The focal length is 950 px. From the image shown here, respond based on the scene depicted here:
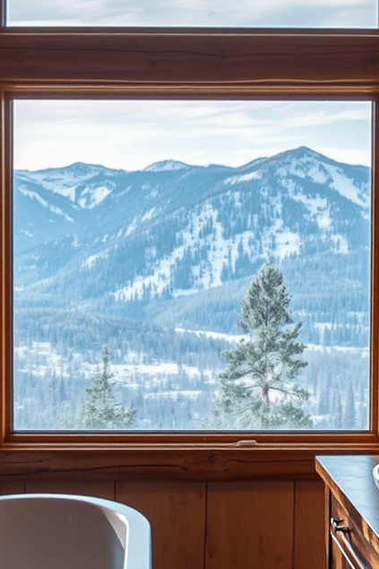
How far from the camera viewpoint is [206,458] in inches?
151

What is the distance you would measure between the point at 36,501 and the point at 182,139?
5.25ft

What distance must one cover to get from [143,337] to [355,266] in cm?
94

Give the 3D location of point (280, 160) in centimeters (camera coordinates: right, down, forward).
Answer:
(38, -52, 399)

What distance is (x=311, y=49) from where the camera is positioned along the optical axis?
3846 millimetres

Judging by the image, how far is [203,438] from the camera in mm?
3918

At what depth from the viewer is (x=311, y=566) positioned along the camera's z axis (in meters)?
3.90

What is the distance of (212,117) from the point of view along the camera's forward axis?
13.1 ft

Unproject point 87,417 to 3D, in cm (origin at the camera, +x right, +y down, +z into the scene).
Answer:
(-42, 56, 397)

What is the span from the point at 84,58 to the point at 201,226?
85cm

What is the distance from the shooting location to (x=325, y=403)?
3974 mm

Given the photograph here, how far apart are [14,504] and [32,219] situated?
120 cm

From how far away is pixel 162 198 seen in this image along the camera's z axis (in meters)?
4.03

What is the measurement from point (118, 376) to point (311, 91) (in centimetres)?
144

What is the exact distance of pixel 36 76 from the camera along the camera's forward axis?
3.85 meters

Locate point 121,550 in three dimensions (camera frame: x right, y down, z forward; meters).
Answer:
(-0.22, 0.87, 3.09)

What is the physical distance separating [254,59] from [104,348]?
4.43 ft

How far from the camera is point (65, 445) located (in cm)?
389
